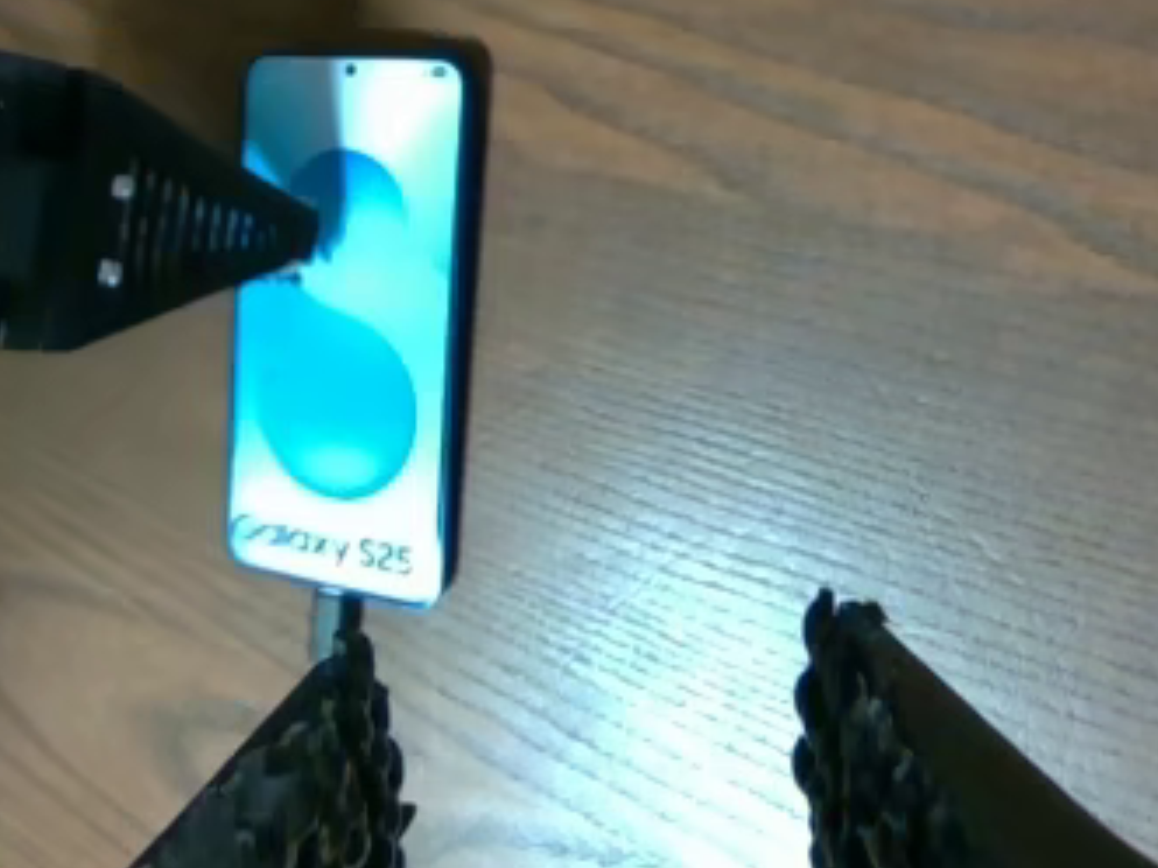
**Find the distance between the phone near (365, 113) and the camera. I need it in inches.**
13 inches

